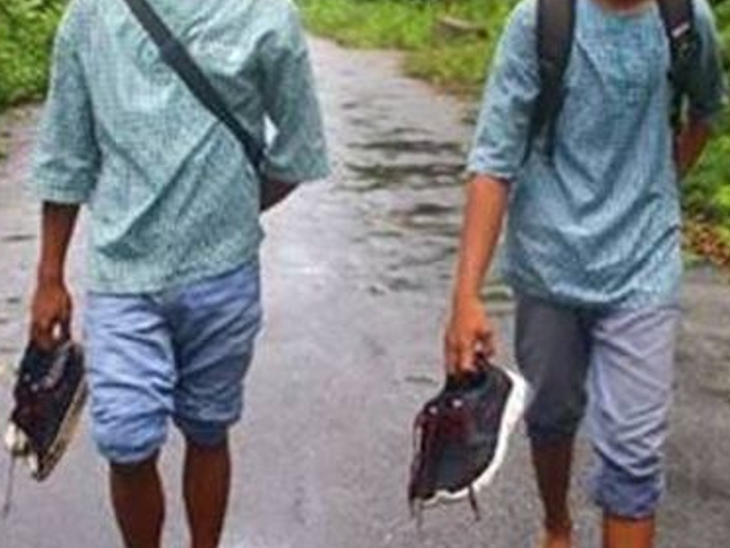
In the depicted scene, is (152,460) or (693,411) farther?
(693,411)

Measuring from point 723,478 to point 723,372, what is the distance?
632 millimetres

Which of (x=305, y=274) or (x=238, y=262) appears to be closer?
(x=238, y=262)

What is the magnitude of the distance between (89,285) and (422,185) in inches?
143

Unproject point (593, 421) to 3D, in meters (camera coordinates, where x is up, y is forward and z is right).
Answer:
(-0.23, 2.15, 0.36)

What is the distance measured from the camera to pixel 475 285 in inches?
81.0

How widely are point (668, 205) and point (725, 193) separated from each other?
2.21m

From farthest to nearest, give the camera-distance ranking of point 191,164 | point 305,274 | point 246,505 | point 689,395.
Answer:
1. point 305,274
2. point 689,395
3. point 246,505
4. point 191,164

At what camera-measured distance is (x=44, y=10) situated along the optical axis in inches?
131

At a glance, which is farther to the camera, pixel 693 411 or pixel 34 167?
pixel 693 411

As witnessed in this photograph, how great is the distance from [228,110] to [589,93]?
0.55 metres

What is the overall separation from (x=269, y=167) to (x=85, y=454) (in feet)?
3.50

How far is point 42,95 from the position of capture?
2.90 m

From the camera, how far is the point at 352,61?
6.36 m

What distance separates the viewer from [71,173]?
2.14 meters

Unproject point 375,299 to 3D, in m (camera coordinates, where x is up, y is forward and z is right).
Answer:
(-0.08, 4.29, 0.03)

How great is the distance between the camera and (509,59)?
208 cm

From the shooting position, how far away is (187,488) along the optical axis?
2.30 m

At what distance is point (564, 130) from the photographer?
6.86ft

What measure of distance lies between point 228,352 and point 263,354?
1575 millimetres

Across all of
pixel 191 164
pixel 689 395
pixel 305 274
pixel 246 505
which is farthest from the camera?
pixel 305 274

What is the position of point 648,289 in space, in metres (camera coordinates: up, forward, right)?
(-0.02, 2.11, 0.43)

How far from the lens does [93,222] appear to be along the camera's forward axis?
2.15 metres
